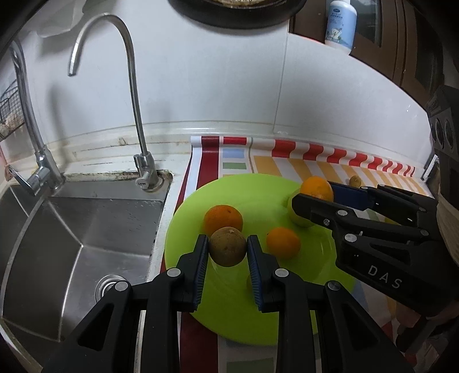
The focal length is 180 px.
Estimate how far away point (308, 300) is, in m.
0.06
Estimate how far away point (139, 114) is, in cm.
20.0
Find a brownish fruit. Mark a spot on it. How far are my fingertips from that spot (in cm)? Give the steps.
Where the fingertips would meet: at (227, 240), depth ≈ 13.1 cm
Brownish fruit: at (227, 244), depth ≈ 10.9 cm
Forward = object depth - fingertip depth = 10.9 - 13.1 = -2.2 cm
Right of the fingertips ≈ 0.0 cm
Down from the fingertips ≈ -0.4 cm
Distance = √(forward² + right² + down²) = √((-2.2)² + 0.0² + (-0.4)²) = 2.2 cm
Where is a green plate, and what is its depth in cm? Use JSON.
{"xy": [227, 310], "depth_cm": 12.8}
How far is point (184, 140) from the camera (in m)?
0.31
